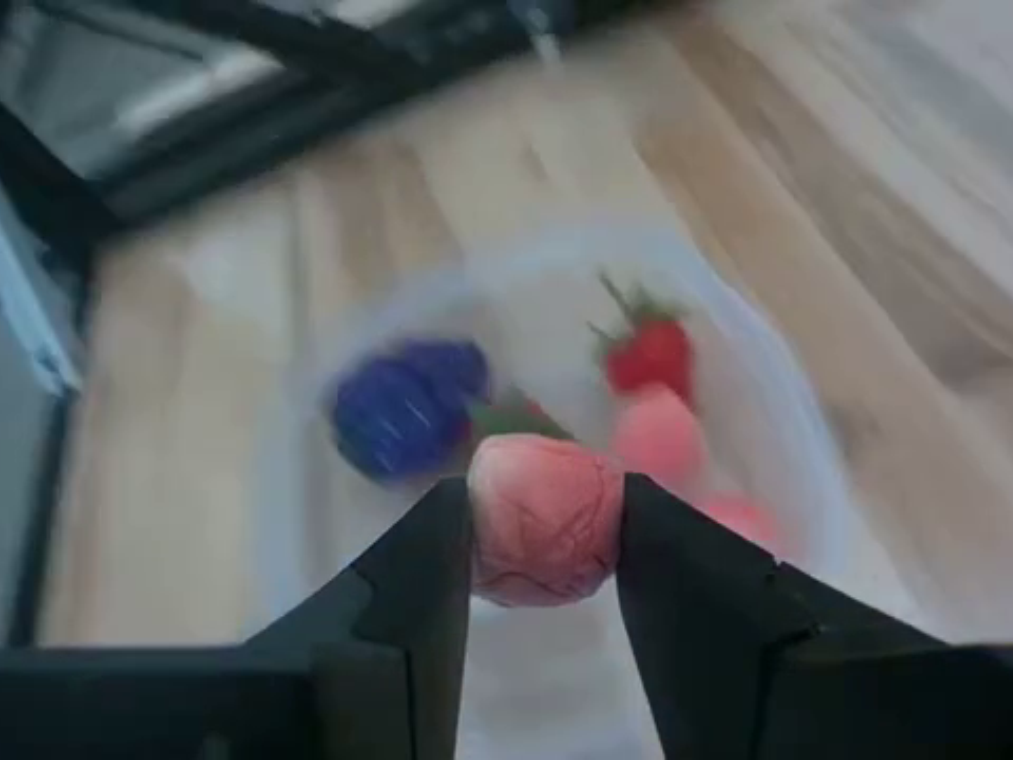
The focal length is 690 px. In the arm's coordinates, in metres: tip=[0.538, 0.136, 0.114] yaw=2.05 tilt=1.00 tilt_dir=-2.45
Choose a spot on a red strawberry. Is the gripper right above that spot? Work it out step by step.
Red strawberry: at (648, 355)
Where the gripper would land: (542, 500)
Error right in the picture ≈ 0.017 m
Error up in the picture ≈ 0.088 m
Picture right, in the arm's axes = (cos(yaw), sin(yaw)) = (cos(2.05), sin(2.05)) = (-0.461, 0.887)
Picture up, in the arm's axes = (-sin(yaw), cos(yaw)) = (-0.887, -0.461)
Move = error right * picture right + error up * picture up = 0.017 * (-0.461, 0.887) + 0.088 * (-0.887, -0.461) = (-0.086, -0.025) m
New position = tip + move = (0.538, 0.136) + (-0.086, -0.025) = (0.452, 0.111) m
Length of the move = sqrt((-0.086)^2 + (-0.025)^2) = 0.090 m
Lined up (within 0.02 m)? 0.090 >= 0.02, so no
